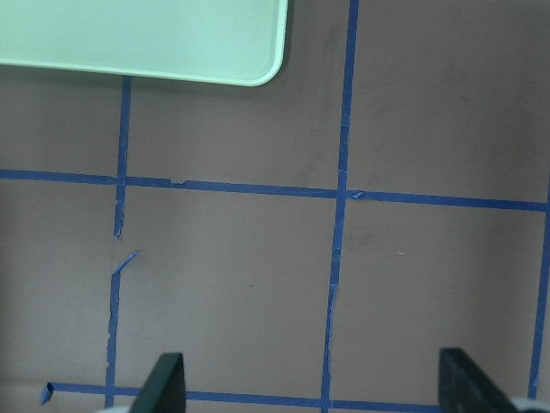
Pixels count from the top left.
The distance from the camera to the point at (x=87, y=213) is 46.3 centimetres.
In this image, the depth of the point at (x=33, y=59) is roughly 45.7 centimetres.
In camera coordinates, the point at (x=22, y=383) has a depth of 46.9 centimetres.
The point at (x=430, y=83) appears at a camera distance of 46.0 centimetres.
